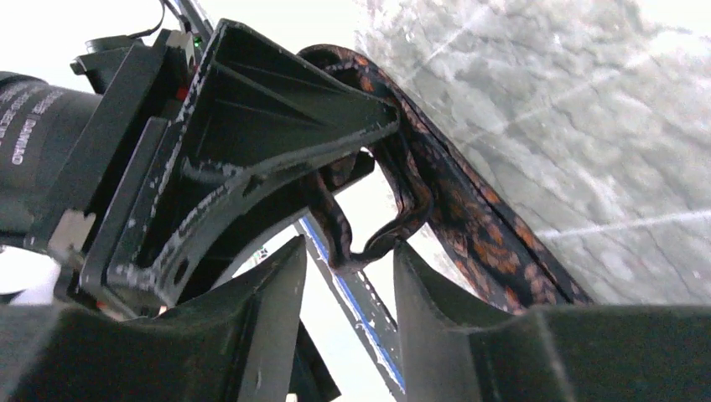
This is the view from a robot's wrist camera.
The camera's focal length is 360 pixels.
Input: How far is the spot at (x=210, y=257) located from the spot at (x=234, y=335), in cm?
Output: 9.3 cm
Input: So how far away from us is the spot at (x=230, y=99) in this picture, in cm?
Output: 13.0 cm
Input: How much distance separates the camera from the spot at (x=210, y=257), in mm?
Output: 147 mm
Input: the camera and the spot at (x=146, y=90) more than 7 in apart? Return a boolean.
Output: false
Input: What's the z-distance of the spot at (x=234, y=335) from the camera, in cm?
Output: 6.3 cm
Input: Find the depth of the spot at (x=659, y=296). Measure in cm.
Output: 10.1 cm
